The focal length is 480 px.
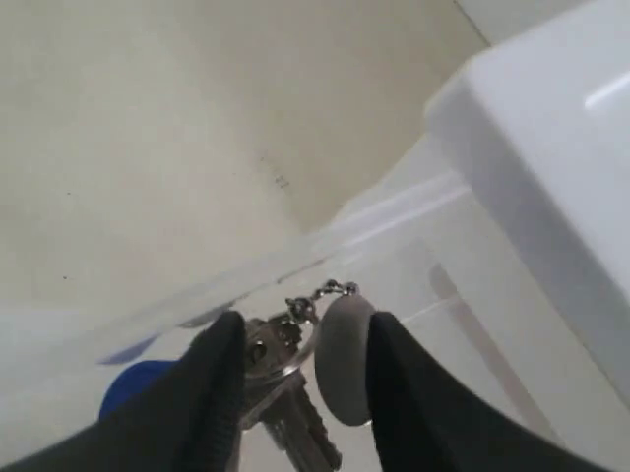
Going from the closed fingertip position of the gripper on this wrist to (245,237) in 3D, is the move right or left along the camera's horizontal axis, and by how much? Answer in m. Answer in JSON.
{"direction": "left", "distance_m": 0.044}

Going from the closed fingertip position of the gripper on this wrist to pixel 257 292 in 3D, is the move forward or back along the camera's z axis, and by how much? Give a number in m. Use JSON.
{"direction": "forward", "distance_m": 0.188}

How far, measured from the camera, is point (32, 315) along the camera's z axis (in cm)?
28.1

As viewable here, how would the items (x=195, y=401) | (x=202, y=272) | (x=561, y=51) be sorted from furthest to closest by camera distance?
1. (x=202, y=272)
2. (x=561, y=51)
3. (x=195, y=401)

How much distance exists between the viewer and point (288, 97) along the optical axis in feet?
1.17

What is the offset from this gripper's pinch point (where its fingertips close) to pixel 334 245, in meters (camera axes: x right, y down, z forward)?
(0.014, -0.012, 0.206)

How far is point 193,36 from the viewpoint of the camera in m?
0.36

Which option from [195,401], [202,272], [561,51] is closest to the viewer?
[195,401]

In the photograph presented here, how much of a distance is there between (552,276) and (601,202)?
20 mm

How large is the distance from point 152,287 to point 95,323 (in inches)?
1.42

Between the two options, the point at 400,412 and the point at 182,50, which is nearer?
the point at 400,412

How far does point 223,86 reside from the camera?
0.35 m

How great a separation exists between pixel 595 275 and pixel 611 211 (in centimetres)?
1.3

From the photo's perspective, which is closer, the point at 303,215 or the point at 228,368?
the point at 228,368

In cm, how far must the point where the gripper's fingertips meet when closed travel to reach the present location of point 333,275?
19.8

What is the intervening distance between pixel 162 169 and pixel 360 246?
0.14 m

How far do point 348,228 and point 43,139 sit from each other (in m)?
0.21

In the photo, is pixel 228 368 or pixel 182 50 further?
pixel 182 50

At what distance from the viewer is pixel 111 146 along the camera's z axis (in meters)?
0.32

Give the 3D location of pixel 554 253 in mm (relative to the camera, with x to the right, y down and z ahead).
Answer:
(50, 8, 101)

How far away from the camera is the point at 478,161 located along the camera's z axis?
0.11 meters

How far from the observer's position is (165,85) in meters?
0.34

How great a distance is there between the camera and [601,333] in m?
0.10

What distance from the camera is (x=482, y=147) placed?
0.338 feet

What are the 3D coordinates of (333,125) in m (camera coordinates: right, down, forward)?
(0.014, -0.066, 0.357)

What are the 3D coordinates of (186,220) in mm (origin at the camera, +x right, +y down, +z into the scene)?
(-82, 3, 315)

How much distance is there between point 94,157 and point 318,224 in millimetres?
152
